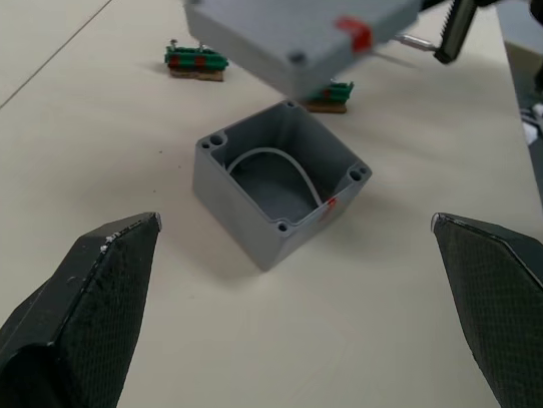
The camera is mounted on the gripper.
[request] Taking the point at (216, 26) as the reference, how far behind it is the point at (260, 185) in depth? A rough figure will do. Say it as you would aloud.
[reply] Nine centimetres
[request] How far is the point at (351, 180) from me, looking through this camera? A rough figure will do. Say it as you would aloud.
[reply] Twenty-two centimetres
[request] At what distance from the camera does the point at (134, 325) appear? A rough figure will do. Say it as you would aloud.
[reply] Eight centimetres
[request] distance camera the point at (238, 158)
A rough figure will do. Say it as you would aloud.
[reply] Twenty-four centimetres
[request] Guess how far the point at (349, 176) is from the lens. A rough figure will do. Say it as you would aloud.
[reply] Twenty-two centimetres
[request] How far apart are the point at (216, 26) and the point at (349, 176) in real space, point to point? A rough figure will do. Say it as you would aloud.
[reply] Eleven centimetres
